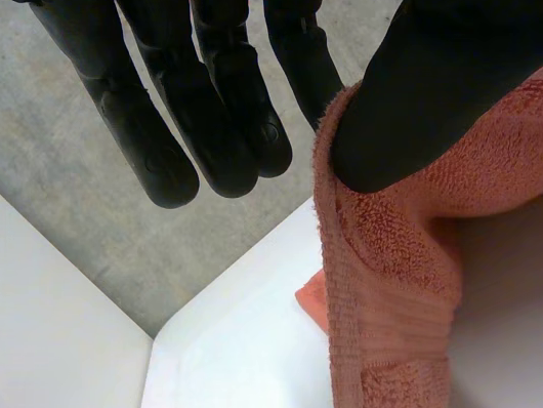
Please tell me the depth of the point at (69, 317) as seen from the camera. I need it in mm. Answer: 539 mm
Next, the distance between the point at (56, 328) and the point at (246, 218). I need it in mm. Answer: 325 mm
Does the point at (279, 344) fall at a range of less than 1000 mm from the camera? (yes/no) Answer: Yes
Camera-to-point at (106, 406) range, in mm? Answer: 470 mm
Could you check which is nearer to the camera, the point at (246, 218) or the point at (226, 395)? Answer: The point at (226, 395)
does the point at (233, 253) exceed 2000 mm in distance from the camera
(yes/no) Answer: No
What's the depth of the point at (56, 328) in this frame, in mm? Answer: 503 mm
